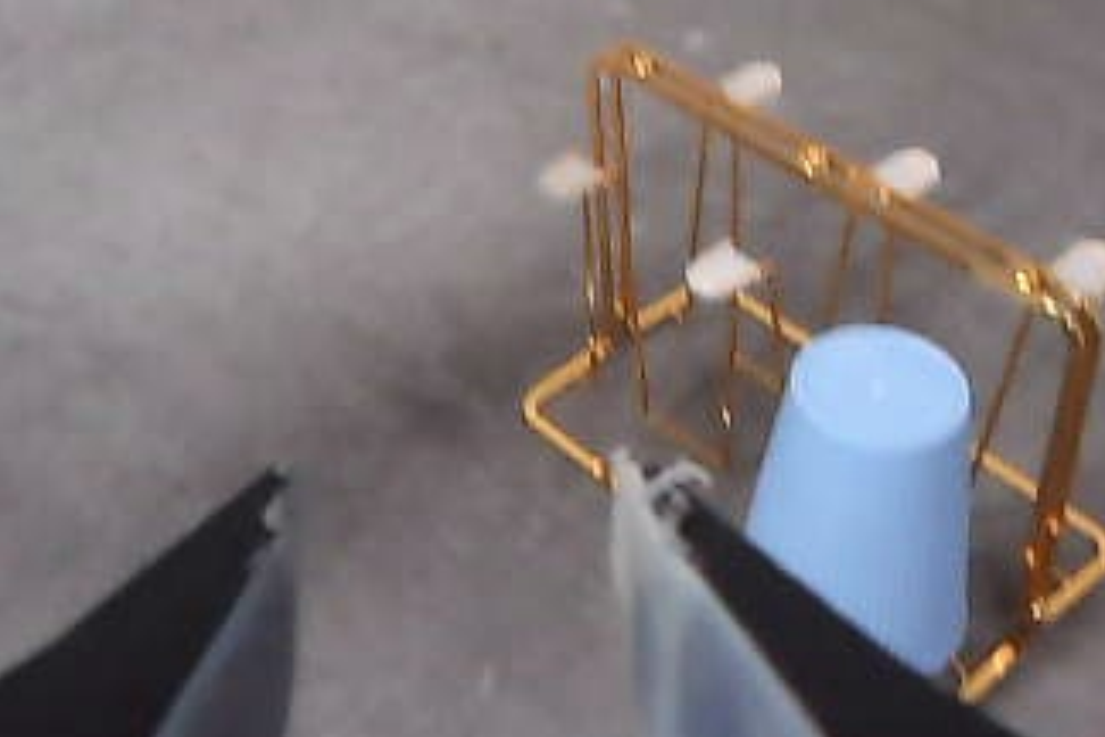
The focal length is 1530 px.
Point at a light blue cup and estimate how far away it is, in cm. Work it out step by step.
Position in the image: (861, 503)
Edge pixels: (755, 494), (967, 499)
Apparent size = sqrt((967 - 755)^2 + (499 - 494)^2) = 212 px
Real size ≈ 6.7 cm
Depth = focal length * real size / apparent size = 1530 * 6.7 / 212 = 48.4 cm
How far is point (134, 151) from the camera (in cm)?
85.5
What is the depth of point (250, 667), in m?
0.107
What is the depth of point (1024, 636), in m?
0.579
